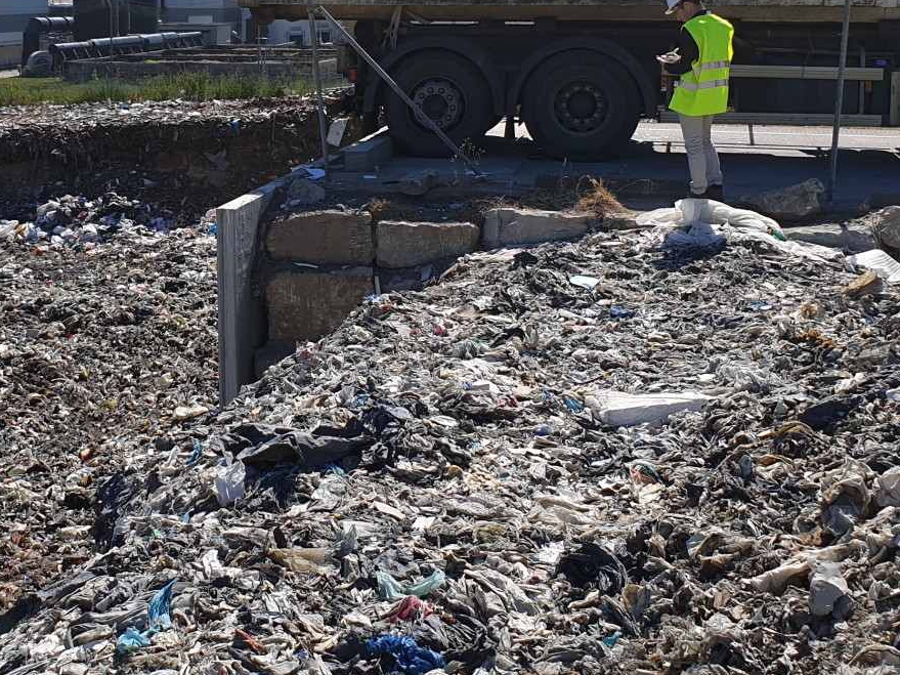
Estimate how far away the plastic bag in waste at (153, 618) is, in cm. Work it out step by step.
Edges: (173, 593), (116, 659)
Real size: about 25.8 cm
Apparent size = sqrt((173 - 116)^2 + (659 - 593)^2) = 87 px
Focal length: about 1350 px
Distance = focal length * real size / apparent size = 1350 * 25.8 / 87 = 400.3 cm
